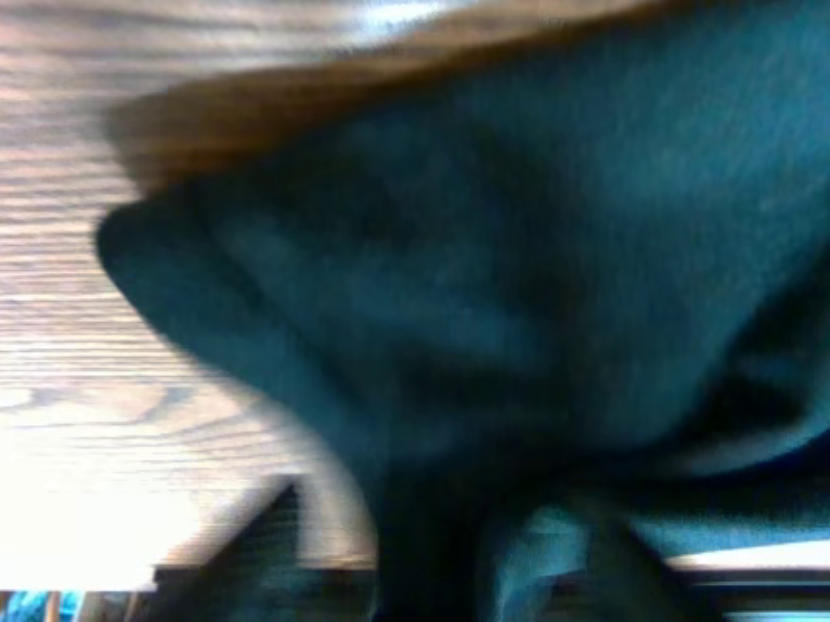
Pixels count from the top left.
How far ahead of the fingertips is the cloth located at (x=644, y=278), measured along the gripper's pointing direction?
Answer: 36 mm ahead.
How far does the cloth located at (x=644, y=278) sit to either side of the jaws?
Answer: 38 mm to the right or so.
